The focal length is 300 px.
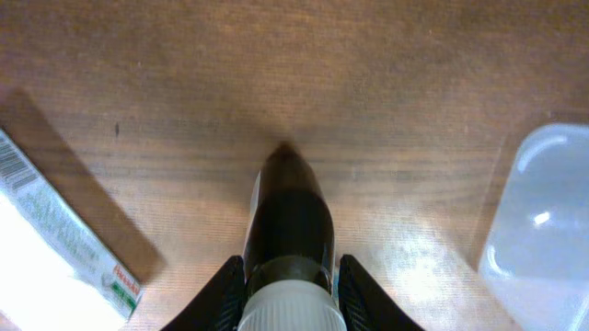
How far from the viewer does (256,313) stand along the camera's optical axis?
72mm

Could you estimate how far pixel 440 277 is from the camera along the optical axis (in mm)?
204

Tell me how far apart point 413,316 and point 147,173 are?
20.4 cm

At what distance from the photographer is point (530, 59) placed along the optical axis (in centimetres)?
15.9

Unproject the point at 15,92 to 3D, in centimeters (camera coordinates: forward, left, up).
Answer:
(14.9, 14.1, 3.7)

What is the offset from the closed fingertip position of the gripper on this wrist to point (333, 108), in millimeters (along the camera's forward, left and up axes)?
(67, -22, 65)

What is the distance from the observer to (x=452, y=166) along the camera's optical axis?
0.177 m

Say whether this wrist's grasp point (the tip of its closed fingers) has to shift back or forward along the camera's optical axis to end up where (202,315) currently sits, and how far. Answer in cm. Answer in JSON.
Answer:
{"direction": "back", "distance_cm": 3.5}

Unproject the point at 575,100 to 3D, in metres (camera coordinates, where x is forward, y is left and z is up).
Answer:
(0.168, -0.160, 0.037)

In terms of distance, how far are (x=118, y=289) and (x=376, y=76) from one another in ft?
0.616

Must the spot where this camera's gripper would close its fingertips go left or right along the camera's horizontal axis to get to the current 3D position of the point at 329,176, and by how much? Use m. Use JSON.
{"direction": "right", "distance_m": 0.021}

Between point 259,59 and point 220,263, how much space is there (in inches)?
4.93

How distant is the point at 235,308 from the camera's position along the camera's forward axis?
78 mm

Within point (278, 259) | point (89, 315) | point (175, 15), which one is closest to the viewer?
point (278, 259)

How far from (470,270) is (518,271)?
1.40 inches

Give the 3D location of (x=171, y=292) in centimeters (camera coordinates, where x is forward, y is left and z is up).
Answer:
(19.4, 8.1, -8.3)

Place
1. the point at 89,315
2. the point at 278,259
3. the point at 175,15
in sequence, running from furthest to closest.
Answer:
the point at 89,315, the point at 175,15, the point at 278,259

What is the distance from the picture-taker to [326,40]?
0.493 ft

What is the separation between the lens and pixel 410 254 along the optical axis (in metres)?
0.196

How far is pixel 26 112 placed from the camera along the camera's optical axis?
0.153 metres

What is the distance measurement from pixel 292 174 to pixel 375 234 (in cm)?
7.7

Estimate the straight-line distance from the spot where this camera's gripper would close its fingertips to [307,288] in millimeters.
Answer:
17

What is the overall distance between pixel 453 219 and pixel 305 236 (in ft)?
0.444

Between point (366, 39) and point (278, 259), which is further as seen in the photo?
point (366, 39)

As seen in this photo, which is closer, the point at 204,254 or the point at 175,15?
the point at 175,15

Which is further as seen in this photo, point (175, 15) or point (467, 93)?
point (467, 93)

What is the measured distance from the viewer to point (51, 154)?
0.525 feet
